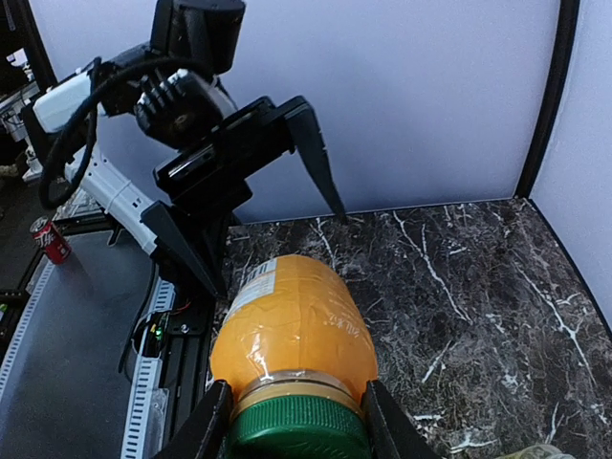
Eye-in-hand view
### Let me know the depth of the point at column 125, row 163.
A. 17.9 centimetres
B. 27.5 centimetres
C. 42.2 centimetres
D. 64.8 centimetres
D

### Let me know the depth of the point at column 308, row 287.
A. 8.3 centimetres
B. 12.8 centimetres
B

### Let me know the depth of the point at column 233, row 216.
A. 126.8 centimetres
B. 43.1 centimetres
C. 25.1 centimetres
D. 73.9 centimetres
D

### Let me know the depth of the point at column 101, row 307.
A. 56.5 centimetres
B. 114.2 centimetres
A

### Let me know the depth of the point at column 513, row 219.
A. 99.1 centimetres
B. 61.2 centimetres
B

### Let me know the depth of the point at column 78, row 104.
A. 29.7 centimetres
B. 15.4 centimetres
A

